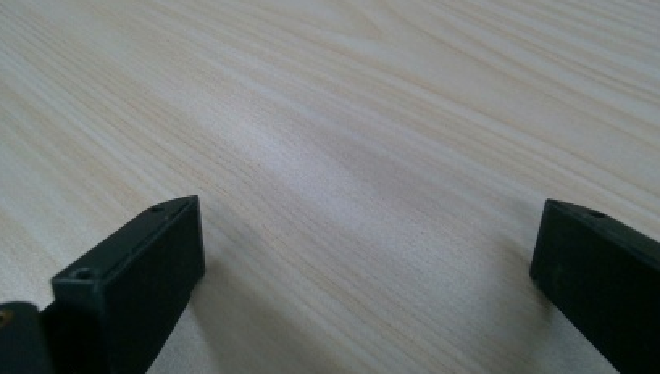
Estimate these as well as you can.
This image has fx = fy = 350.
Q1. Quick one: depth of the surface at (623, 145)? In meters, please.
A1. Estimated at 0.116 m.

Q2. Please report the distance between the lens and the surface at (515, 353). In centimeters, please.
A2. It's about 8.8 cm away.

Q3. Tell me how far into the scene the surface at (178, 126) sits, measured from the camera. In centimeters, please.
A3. Roughly 12.1 cm from the viewpoint.

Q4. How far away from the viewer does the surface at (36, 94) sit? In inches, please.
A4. Roughly 5.0 in.

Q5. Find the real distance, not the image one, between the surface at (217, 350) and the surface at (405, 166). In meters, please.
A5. That's roughly 0.076 m.

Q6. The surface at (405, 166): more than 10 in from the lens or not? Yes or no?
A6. No

